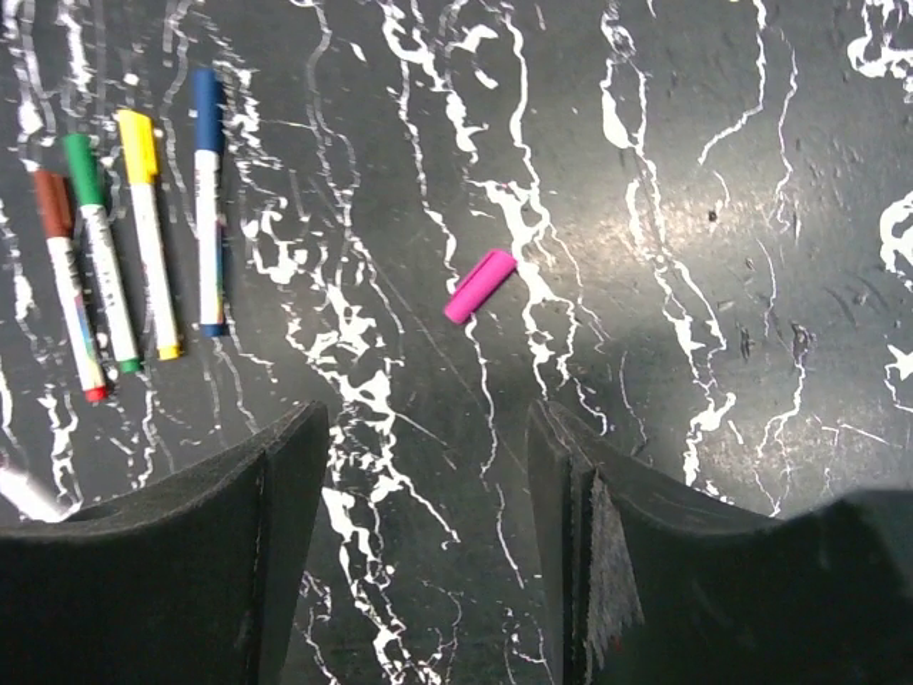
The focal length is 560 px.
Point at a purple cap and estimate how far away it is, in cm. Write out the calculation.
Location: (500, 264)
Edge pixels: (447, 317), (508, 253)
Apparent size = sqrt((508 - 447)**2 + (317 - 253)**2) = 88 px
Real size ~ 4.2 cm
Distance = focal length * real size / apparent size = 560 * 4.2 / 88 = 26.7 cm
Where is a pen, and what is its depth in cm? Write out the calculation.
Location: (83, 171)
Edge pixels: (75, 135), (129, 371)
Apparent size = sqrt((129 - 75)**2 + (371 - 135)**2) = 242 px
Real size ~ 14.0 cm
Distance = focal length * real size / apparent size = 560 * 14.0 / 242 = 32.4 cm
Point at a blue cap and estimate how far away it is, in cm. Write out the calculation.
Location: (204, 77)
Edge pixels: (206, 69), (206, 149)
Apparent size = 149 - 69 = 80 px
Real size ~ 4.2 cm
Distance = focal length * real size / apparent size = 560 * 4.2 / 80 = 29.4 cm
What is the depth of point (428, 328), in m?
0.28
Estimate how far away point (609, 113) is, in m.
0.25
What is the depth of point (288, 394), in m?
0.31
